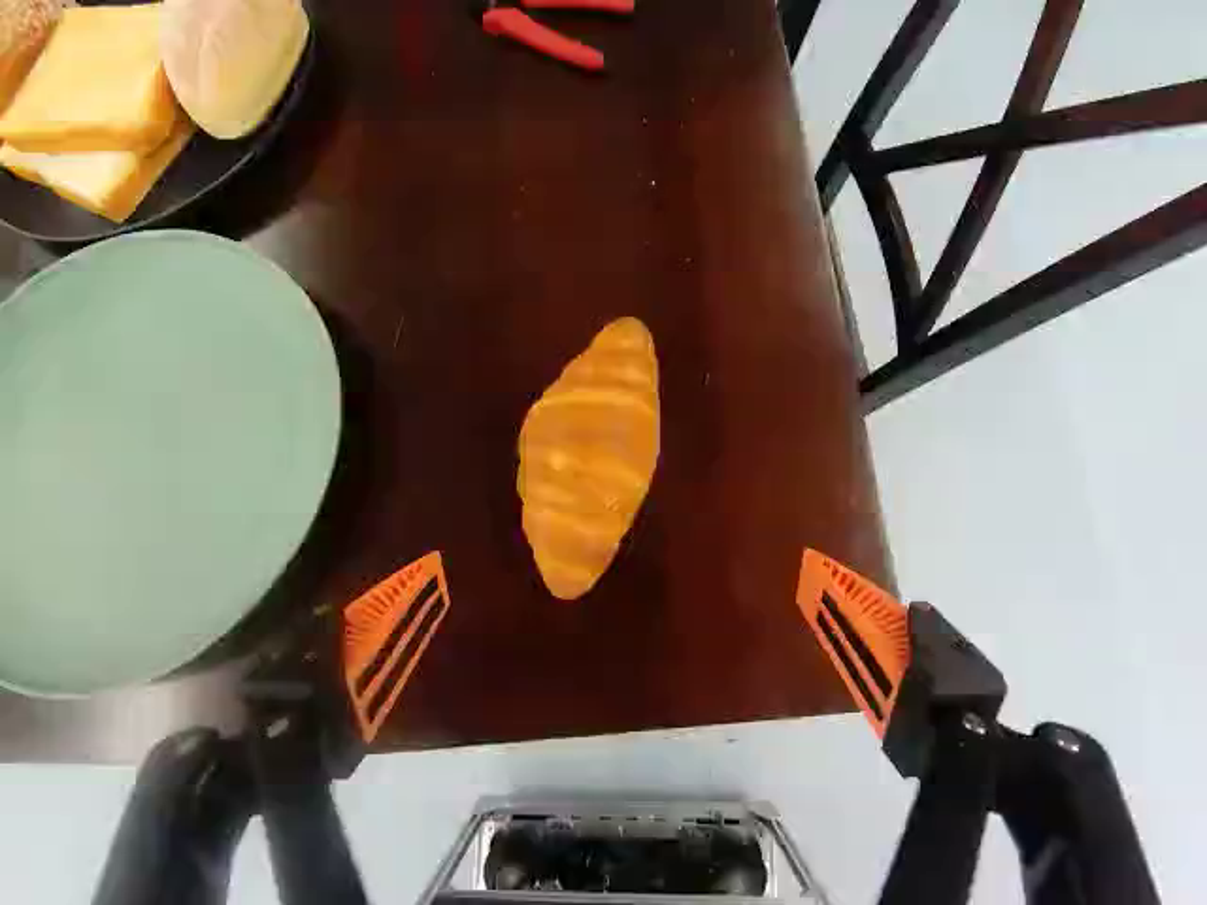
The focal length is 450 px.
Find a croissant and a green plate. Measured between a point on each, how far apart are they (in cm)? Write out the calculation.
Croissant: pixel (587, 459), depth ≈ 19.7 cm
Green plate: pixel (149, 455), depth ≈ 23.1 cm
Difference in the image plane ≈ 23.5 cm
Depth difference = 23.1 - 19.7 = 3.4 cm
Distance = sqrt(difference in the image plane^2 + depth difference^2) = sqrt(23.5^2 + 3.4^2) = 23.7 cm
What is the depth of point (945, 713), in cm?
10.7
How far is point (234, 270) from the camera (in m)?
0.246
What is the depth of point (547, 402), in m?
0.210
